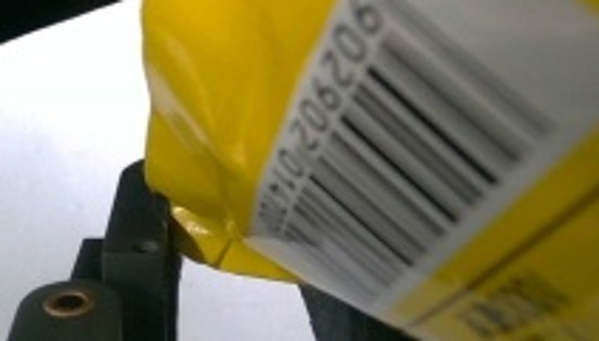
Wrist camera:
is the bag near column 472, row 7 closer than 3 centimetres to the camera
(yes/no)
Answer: no
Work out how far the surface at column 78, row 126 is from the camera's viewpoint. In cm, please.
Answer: 30.0 centimetres
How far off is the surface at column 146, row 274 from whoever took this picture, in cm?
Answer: 8.0 centimetres
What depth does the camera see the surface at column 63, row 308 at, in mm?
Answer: 71 millimetres
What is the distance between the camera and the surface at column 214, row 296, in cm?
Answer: 24.0 centimetres
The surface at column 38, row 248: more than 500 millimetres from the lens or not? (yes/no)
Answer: no
